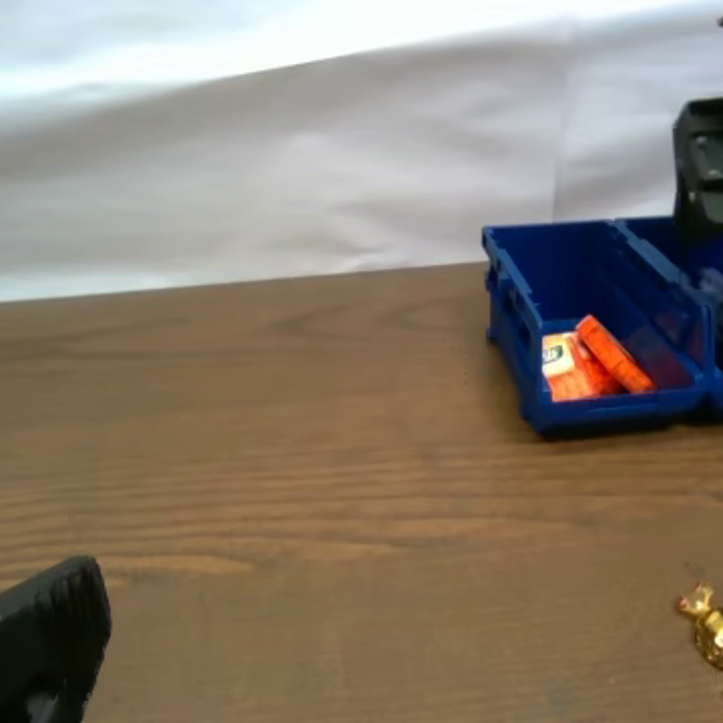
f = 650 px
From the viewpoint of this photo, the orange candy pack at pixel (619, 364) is 40.3 centimetres away.
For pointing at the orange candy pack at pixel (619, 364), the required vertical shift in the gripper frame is down.
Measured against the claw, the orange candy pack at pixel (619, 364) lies right.
